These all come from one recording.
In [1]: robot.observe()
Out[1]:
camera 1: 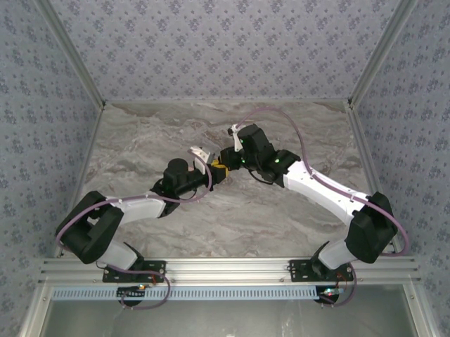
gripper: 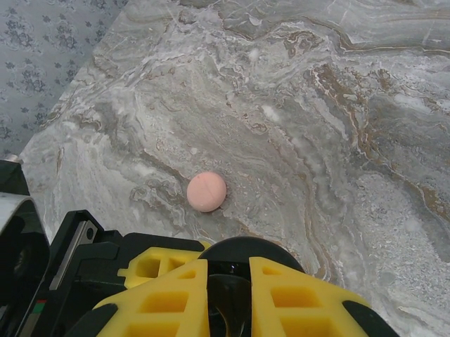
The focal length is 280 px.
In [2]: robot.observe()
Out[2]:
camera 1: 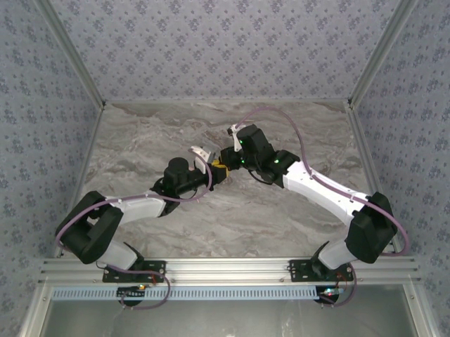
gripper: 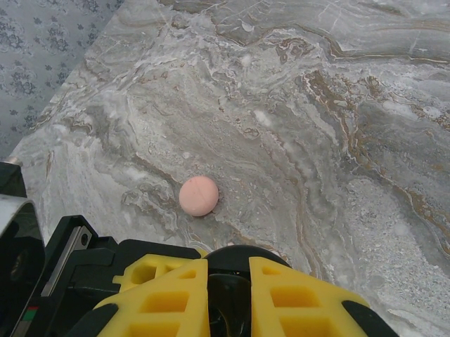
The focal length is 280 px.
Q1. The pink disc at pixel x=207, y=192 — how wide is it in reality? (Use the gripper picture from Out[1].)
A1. 48 millimeters

